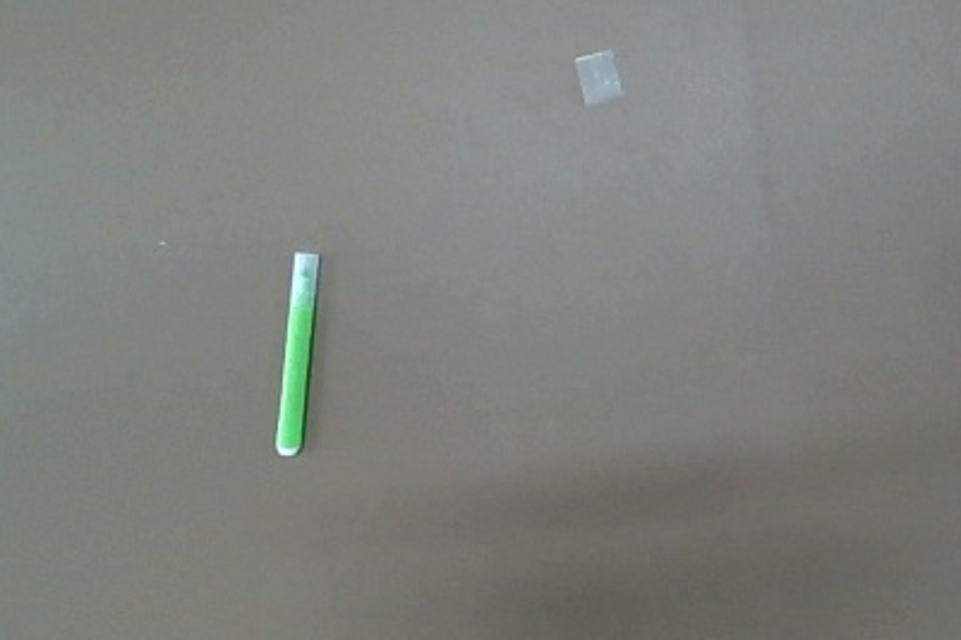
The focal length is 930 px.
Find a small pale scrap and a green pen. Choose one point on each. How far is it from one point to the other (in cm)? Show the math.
Small pale scrap: at (597, 68), depth ≈ 57.7 cm
Green pen: at (310, 264), depth ≈ 59.7 cm
Gap across the image ≈ 22.1 cm
Depth gap = 59.7 − 57.7 = 2.0 cm
Distance = √(gap across the image² + depth gap²) = √(22.1² + 2.0²) = 22.2 cm
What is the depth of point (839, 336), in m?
0.58
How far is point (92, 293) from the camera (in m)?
0.61
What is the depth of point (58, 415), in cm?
62.0
